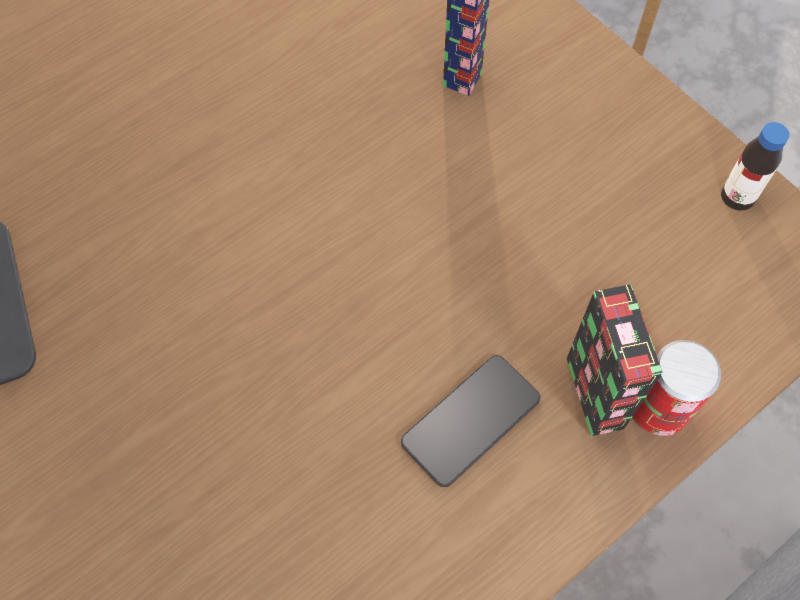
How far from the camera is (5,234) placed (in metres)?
1.13

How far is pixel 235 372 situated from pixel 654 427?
0.47 m

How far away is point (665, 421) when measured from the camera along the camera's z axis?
0.98 m

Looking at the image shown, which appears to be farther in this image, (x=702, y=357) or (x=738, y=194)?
(x=738, y=194)

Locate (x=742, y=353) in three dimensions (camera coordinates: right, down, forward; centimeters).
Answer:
(39.4, 6.2, 106.4)

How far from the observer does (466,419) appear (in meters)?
1.02

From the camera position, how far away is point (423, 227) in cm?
114.0

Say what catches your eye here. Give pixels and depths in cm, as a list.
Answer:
- can (679, 387): 91.8 cm
- box (612, 360): 88.8 cm

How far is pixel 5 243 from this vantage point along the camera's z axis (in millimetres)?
1125

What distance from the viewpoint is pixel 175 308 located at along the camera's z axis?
3.597 ft

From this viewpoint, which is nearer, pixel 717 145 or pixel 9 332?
pixel 9 332

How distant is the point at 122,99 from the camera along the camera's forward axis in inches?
48.41

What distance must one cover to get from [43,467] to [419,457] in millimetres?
412

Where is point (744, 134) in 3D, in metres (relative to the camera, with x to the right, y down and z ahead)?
(0.777, -0.373, 2.087)

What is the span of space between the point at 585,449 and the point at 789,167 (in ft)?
4.28

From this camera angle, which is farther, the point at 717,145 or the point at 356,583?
the point at 717,145

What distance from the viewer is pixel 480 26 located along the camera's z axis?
1130 mm

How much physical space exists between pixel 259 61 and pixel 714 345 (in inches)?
27.34
